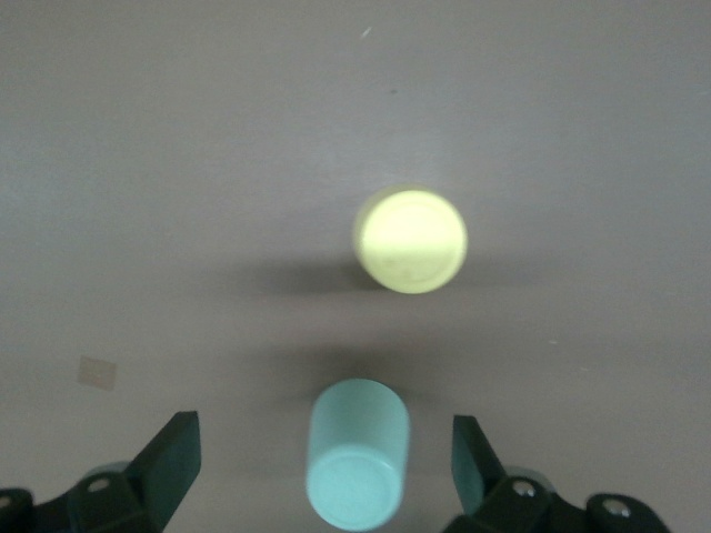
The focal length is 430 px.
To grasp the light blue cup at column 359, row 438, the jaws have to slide right.
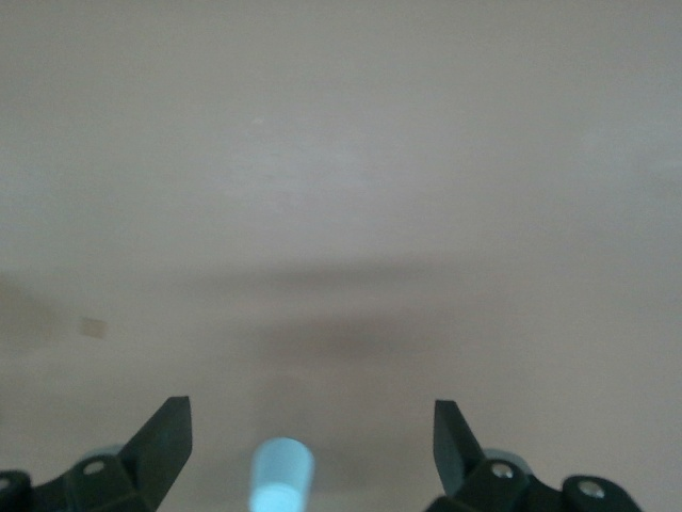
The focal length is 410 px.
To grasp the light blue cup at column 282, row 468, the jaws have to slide left.
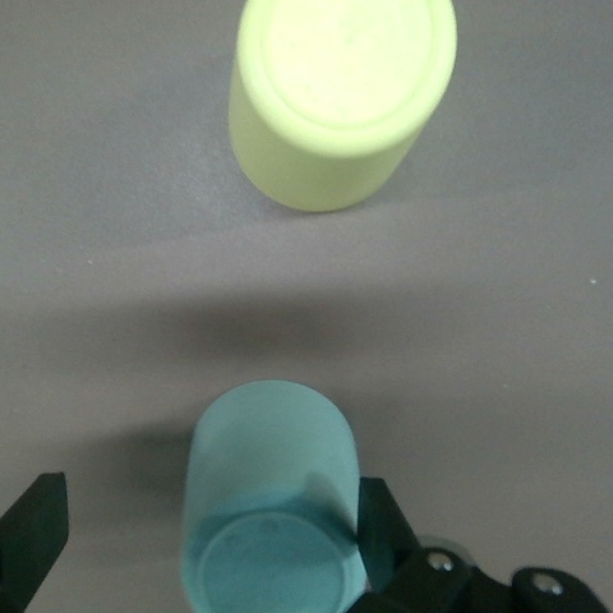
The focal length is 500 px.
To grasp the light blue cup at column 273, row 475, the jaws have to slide right.
